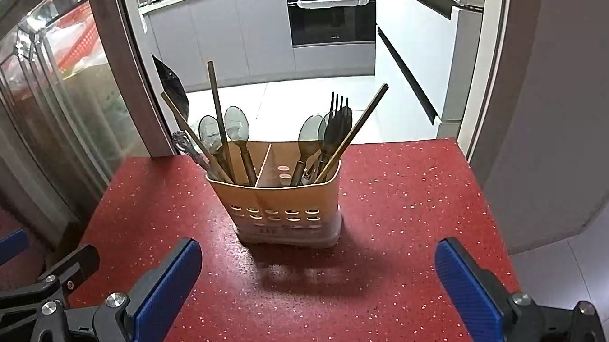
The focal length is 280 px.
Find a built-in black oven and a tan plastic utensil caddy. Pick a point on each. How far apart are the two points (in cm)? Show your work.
Built-in black oven: at (330, 9), depth ≈ 162.5 cm
Tan plastic utensil caddy: at (275, 212), depth ≈ 32.7 cm
Gap in the image plane ≈ 106.3 cm
Depth gap = 162.5 - 32.7 = 129.8 cm
Total distance = sqrt(gap in the image plane^2 + depth gap^2) = sqrt(106.3^2 + 129.8^2) = 167.8 cm
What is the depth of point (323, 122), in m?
0.331
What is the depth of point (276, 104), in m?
1.771
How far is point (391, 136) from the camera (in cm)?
117.2
